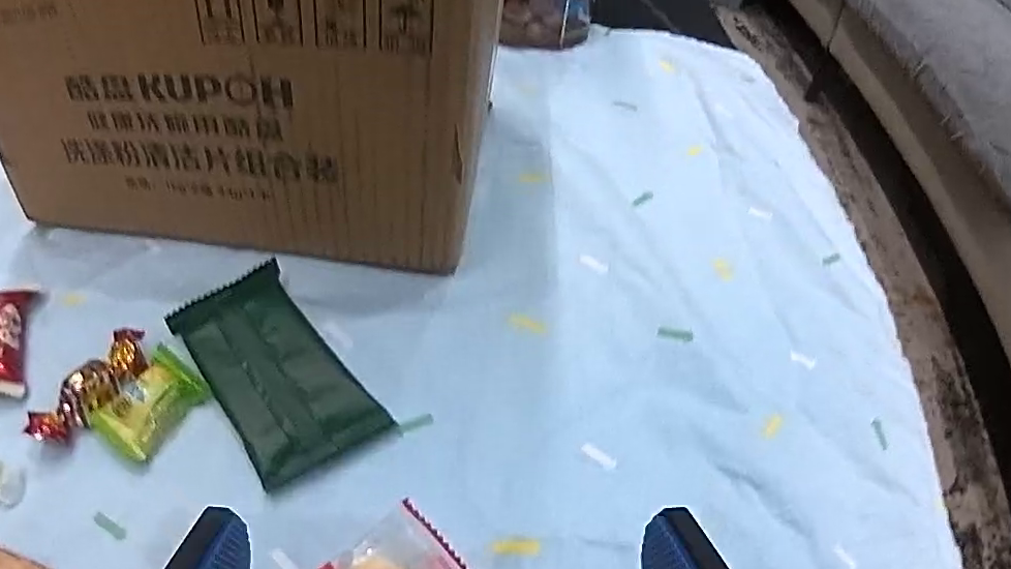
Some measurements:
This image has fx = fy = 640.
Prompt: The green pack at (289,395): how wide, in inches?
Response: 1.8 in.

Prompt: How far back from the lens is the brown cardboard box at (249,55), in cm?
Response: 19.5 cm.

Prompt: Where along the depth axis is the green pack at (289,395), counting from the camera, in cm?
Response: 22.8 cm.

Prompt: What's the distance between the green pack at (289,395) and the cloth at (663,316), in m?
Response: 0.159 m.

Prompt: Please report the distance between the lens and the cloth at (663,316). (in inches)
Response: 10.5 in.

